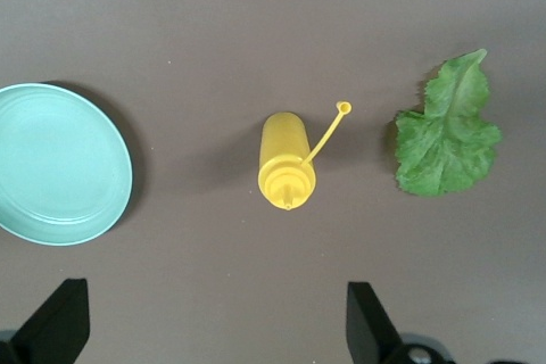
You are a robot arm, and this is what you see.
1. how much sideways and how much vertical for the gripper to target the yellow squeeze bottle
Right by 42 mm, up by 2 mm.
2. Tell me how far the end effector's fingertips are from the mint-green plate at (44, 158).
About 420 mm.
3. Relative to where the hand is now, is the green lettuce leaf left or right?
Right.
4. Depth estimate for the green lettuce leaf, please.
About 487 mm.
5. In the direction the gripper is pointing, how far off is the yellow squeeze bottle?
About 191 mm.
